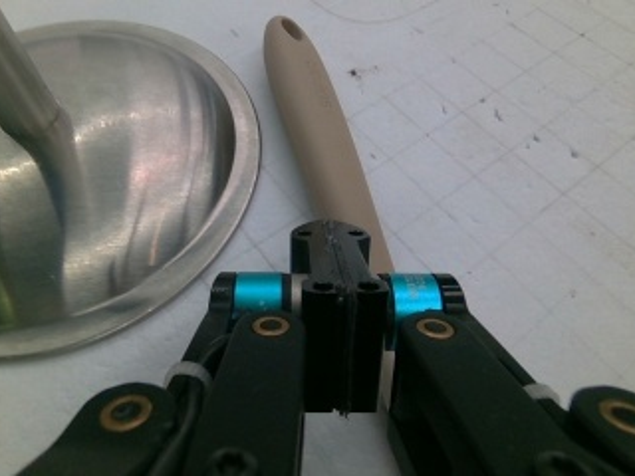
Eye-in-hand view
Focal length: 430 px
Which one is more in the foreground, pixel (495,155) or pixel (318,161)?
pixel (318,161)
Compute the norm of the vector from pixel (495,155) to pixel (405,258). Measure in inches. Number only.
2.3
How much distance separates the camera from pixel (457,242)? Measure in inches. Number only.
5.6
